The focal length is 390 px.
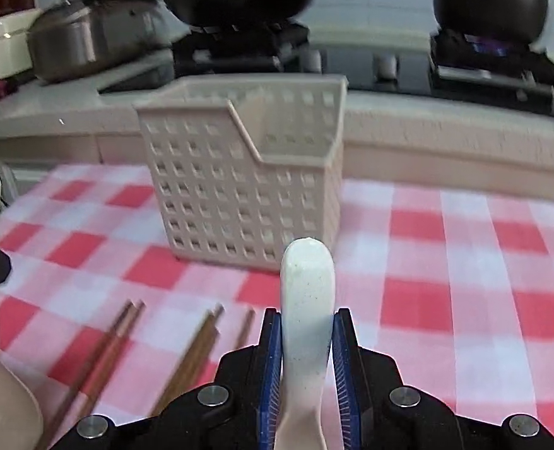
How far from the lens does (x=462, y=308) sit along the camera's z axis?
274 millimetres

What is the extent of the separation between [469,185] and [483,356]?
0.245 m

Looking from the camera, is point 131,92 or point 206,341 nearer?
point 206,341

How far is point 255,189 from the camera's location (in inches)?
11.05

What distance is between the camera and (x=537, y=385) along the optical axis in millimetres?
203

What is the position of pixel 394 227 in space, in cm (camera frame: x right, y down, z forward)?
(11.7, 0.2, 37.5)

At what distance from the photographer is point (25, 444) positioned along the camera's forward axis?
0.600 feet

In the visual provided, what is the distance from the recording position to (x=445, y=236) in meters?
0.355

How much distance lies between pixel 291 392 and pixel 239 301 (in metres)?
0.181

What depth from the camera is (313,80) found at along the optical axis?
0.993ft

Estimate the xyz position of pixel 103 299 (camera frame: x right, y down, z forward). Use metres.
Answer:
(-0.151, 0.064, 0.309)

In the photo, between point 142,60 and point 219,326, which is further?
point 142,60

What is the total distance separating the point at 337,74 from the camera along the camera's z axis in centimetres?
53.5

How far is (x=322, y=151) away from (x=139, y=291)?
19.9 centimetres

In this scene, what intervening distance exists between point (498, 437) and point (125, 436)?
7.9 cm

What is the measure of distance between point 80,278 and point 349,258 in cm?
25.2

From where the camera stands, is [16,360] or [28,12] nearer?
[16,360]

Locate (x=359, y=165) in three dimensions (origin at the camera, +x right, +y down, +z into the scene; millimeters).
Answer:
(96, -70, 447)

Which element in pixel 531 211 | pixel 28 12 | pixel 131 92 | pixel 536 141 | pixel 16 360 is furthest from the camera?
pixel 28 12

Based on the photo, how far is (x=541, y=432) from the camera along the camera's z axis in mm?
58

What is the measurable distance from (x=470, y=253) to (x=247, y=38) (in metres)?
0.510

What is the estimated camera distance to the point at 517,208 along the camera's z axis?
1.269 ft

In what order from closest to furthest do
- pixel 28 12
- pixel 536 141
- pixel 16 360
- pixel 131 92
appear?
pixel 16 360, pixel 536 141, pixel 131 92, pixel 28 12
